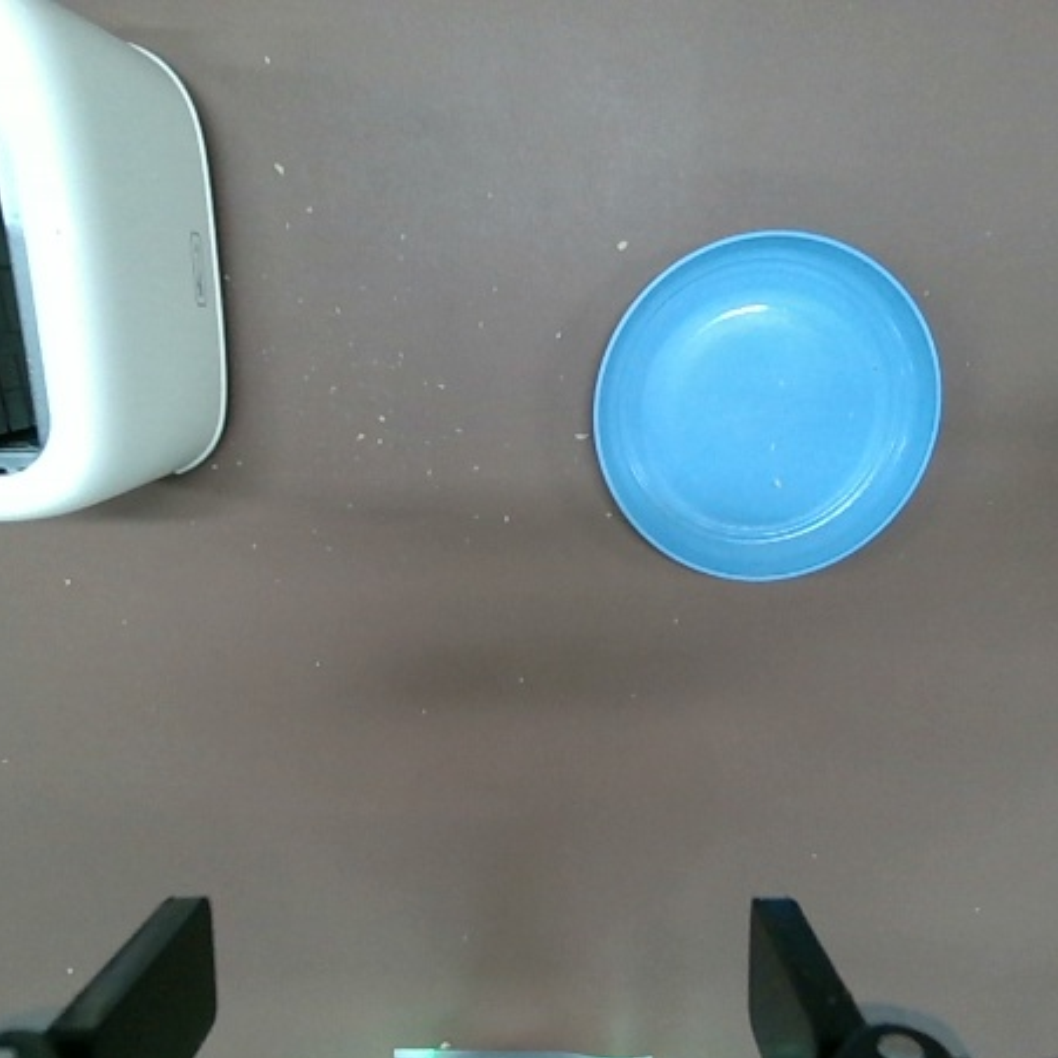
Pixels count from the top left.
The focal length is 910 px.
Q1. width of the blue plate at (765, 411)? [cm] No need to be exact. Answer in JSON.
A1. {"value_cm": 20}

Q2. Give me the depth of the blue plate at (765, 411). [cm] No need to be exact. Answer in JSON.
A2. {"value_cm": 54}

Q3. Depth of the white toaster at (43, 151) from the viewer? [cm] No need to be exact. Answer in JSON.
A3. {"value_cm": 36}

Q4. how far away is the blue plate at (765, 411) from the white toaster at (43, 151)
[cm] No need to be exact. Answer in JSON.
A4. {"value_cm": 38}

